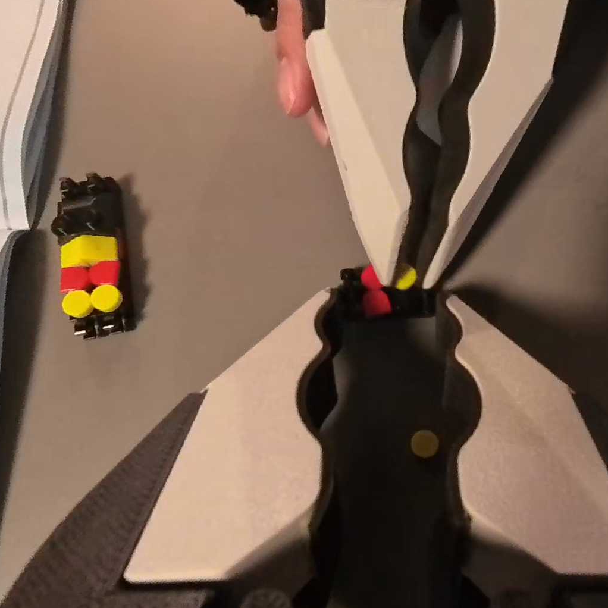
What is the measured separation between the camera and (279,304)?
0.521 feet

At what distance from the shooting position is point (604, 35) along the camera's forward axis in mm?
181

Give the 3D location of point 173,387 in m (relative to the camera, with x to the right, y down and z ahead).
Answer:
(-0.037, 0.026, 0.153)

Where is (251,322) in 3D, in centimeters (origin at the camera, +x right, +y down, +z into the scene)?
(-1.4, 0.7, 15.8)

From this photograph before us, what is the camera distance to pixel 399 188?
12.3 cm

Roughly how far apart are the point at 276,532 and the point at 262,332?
0.092 m

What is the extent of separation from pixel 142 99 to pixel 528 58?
136 millimetres

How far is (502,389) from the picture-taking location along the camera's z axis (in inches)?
3.49

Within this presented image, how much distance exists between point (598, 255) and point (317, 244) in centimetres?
9.5

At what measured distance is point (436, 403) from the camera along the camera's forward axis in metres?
0.138

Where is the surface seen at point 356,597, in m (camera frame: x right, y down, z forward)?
(0.015, 0.080, 0.123)

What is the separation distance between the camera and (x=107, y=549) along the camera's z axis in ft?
0.229

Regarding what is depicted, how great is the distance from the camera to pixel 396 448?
5.34 inches

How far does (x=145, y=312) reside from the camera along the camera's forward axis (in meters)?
0.164

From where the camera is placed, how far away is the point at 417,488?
0.130m
